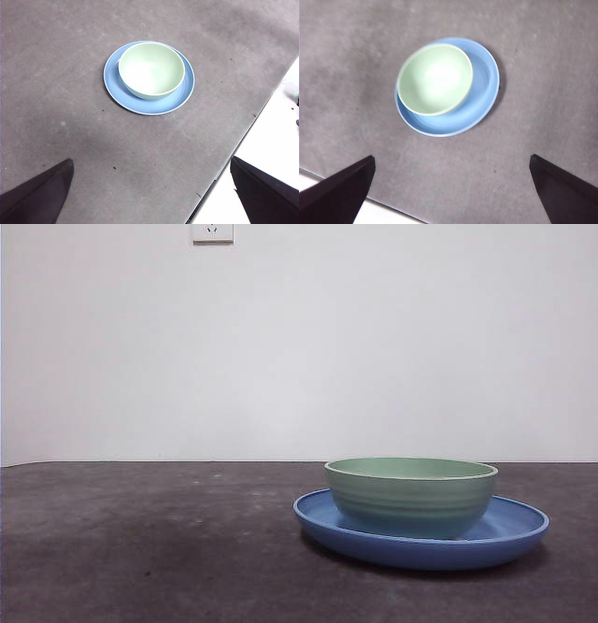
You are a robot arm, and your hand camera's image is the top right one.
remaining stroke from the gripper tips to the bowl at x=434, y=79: 307 mm
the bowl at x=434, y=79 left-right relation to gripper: left
